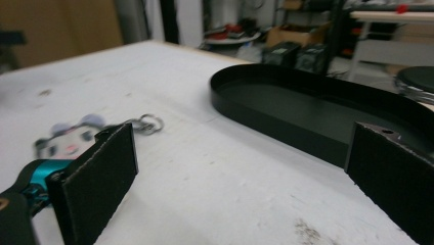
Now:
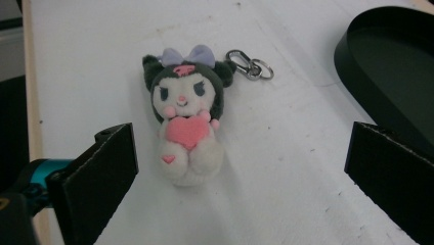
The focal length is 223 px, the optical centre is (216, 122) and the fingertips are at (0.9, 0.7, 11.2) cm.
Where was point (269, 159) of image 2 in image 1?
[176, 182]
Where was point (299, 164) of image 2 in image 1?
[203, 176]
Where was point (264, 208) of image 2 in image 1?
[181, 222]
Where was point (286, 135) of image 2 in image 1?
[186, 160]
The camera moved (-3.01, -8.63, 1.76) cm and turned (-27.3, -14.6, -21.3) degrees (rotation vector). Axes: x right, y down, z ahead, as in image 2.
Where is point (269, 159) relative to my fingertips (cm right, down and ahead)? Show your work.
Same point in image 1: (176, 182)
Lens distortion: small
Corrected for the turn = (176, 182) rotated by (27.3, 14.6, 21.3) degrees = (234, 68)
Disparity in y = 68 - 159 = -91 px
Pixels from centre = 68 - 122 = -54 px
Depth = (focal length * move down - pixels from centre * move ahead) / disparity = (223 * (-8.63) - (-54) * 1.76) / (-91) = (-1924.49 - (-95.04)) / (-91) = -1829.45 / (-91) = 20.1 cm
Right of the camera = (x - centre x) * depth / focal length = (269 - 216) * 20.1 / 223 = 4.8 cm
Down from the camera = (y - centre y) * depth / focal length = (159 - 122) * 20.1 / 223 = 3.3 cm
From the fingertips = (right, down, depth) - fingertips = (4.8, 3.3, 20.1) - (0.9, 0.7, 11.2) = (3.9, 2.6, 8.9) cm
Would closing now pinch that exact spot? no
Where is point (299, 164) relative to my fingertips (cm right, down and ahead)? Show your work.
Same point in image 1: (203, 176)
Lens distortion: small
Corrected for the turn = (203, 176) rotated by (27.3, 14.6, 21.3) degrees = (261, 72)
Disparity in y = 72 - 164 = -92 px
Pixels from centre = 72 - 122 = -50 px
Depth = (focal length * move down - pixels from centre * move ahead) / disparity = (223 * (-8.63) - (-50) * 1.76) / (-92) = (-1924.49 - (-88)) / (-92) = -1836.49 / (-92) = 20.0 cm
Right of the camera = (x - centre x) * depth / focal length = (299 - 216) * 20.0 / 223 = 7.4 cm
Down from the camera = (y - centre y) * depth / focal length = (164 - 122) * 20.0 / 223 = 3.8 cm
From the fingertips = (right, down, depth) - fingertips = (7.4, 3.8, 20.0) - (0.9, 0.7, 11.2) = (6.5, 3.1, 8.8) cm
Would closing now pinch that exact spot? no
